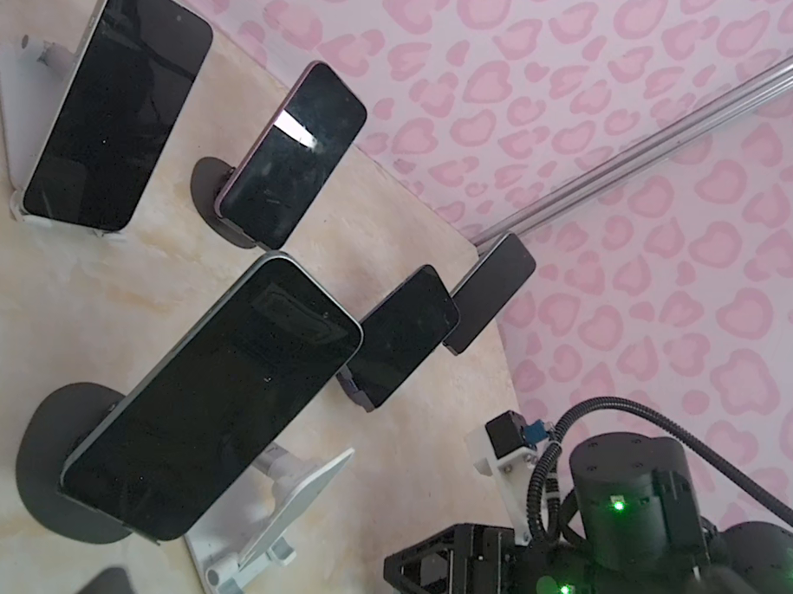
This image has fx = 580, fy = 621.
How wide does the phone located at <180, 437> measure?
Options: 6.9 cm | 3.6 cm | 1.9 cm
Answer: 6.9 cm
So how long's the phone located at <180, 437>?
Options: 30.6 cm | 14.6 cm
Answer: 14.6 cm
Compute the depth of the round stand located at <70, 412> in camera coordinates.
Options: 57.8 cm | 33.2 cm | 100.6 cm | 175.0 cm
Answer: 33.2 cm
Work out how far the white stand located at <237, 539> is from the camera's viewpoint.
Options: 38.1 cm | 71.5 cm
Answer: 38.1 cm
